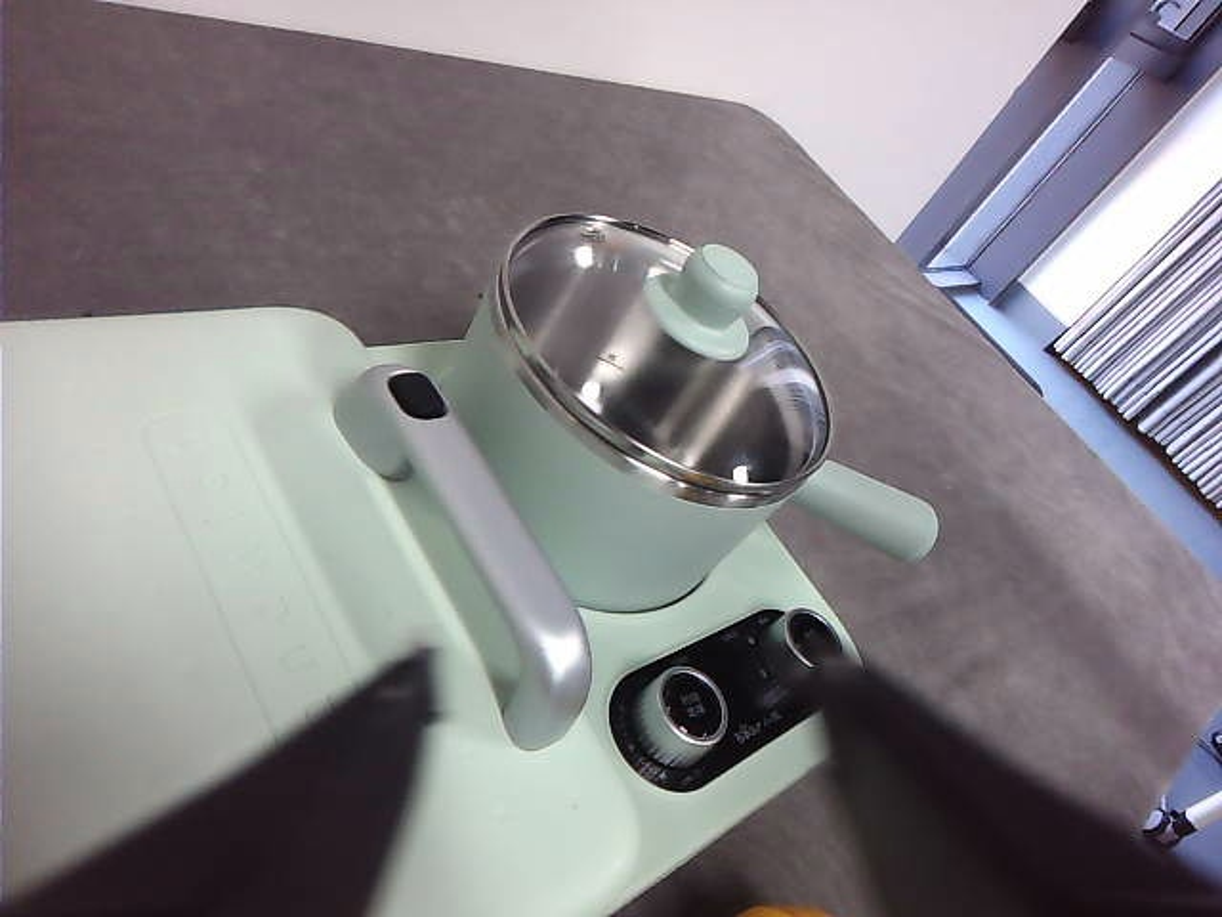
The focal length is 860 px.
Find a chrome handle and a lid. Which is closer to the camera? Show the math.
Chrome handle: pixel (396, 421), depth ≈ 29.1 cm
Lid: pixel (646, 339), depth ≈ 33.9 cm
Compare the depths: 29.1 < 33.9
Answer: chrome handle
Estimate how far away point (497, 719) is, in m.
0.28
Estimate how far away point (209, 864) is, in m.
0.07
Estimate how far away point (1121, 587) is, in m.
0.72
